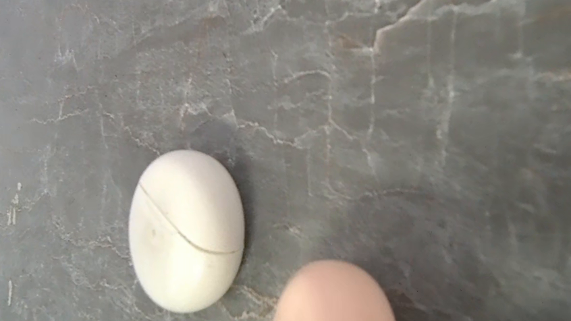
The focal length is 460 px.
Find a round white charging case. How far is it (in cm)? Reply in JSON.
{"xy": [186, 206], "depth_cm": 13.7}
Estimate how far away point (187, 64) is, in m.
0.174
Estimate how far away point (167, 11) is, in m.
0.184
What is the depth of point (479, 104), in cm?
10.0
